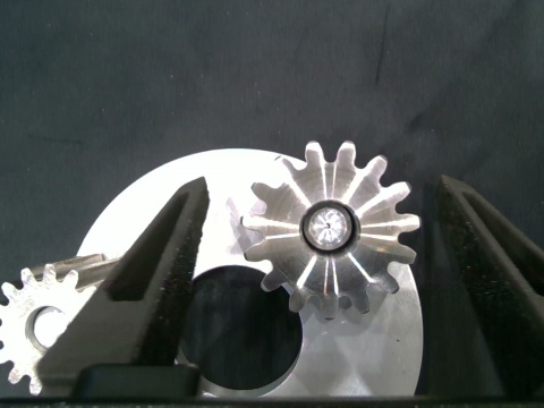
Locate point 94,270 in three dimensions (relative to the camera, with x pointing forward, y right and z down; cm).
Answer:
(12.3, -5.8, 2.2)

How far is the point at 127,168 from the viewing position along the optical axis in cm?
15.1

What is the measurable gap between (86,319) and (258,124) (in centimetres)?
9.4

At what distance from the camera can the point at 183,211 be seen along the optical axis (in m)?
0.106

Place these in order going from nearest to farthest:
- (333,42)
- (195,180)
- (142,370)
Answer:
(142,370) → (195,180) → (333,42)

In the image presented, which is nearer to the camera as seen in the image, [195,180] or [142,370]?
[142,370]

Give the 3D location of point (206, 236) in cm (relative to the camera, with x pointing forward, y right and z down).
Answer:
(13.7, -2.4, 1.2)

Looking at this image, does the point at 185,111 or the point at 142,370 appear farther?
the point at 185,111

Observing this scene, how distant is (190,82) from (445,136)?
0.101m

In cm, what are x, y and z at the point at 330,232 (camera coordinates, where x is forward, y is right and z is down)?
(10.2, 1.6, 0.8)

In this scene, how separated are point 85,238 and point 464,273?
131 mm

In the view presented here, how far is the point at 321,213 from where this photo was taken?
10.2 centimetres

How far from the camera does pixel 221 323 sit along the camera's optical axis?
145 mm

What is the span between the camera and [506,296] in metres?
0.080

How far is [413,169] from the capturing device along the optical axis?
0.446 feet

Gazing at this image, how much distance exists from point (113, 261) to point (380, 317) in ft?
0.319

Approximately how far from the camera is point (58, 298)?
11.6 cm

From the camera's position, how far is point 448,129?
134 mm

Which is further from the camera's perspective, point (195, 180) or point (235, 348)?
point (235, 348)

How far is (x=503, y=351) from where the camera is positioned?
8.2 cm

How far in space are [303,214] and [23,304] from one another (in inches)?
3.62

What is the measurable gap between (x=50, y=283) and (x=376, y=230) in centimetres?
10.0

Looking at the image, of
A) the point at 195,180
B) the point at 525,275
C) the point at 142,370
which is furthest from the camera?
the point at 195,180
